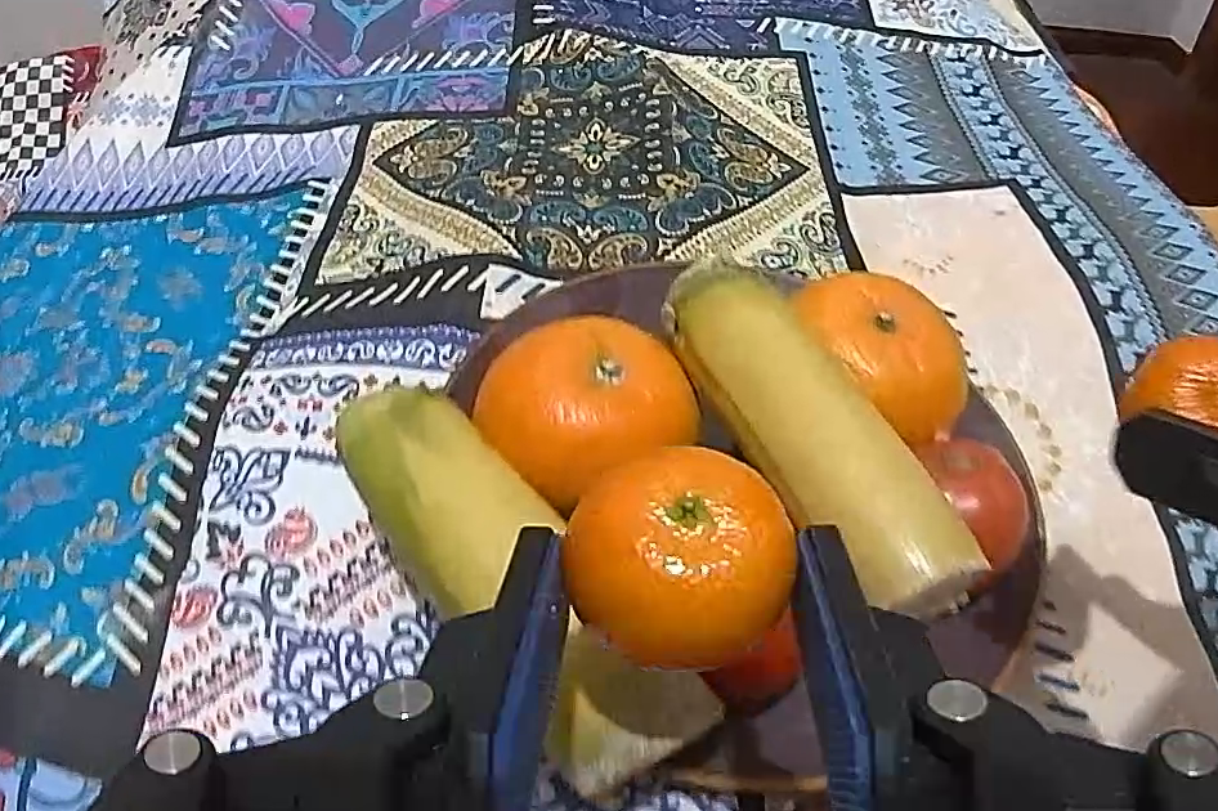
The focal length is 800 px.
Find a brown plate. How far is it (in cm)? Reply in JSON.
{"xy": [749, 753], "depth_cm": 17.7}
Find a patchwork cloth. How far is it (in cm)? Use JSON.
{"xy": [428, 85], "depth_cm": 39.2}
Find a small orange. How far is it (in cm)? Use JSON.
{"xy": [679, 555], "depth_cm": 10.5}
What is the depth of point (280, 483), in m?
0.223
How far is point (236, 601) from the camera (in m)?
0.196
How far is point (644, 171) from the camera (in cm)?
34.8
